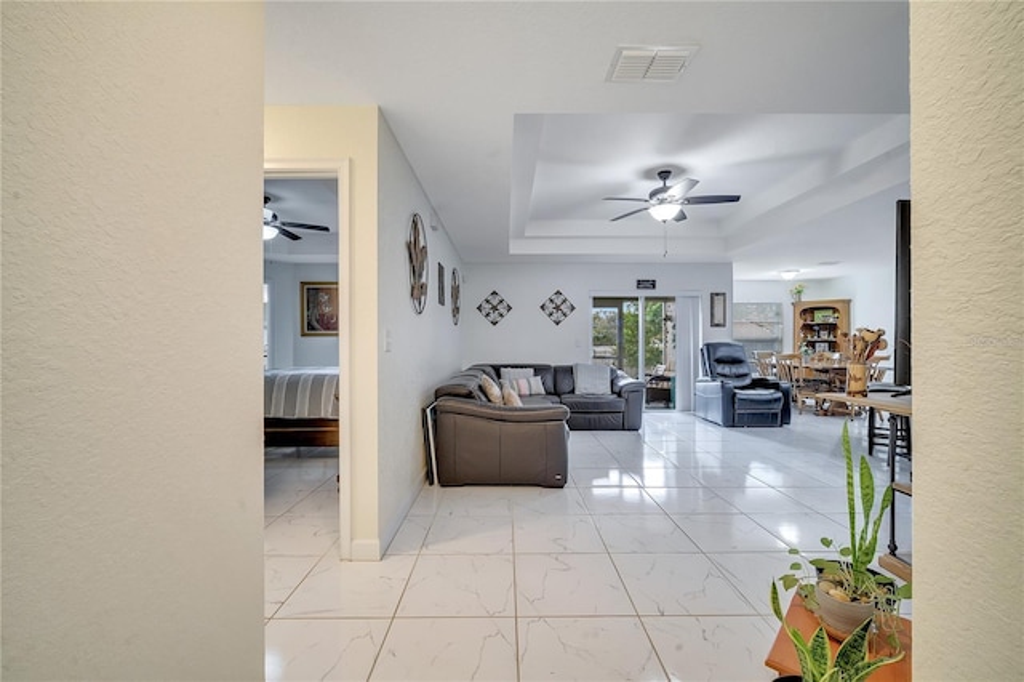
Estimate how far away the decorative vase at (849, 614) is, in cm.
115.4
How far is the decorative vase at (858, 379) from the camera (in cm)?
255.3
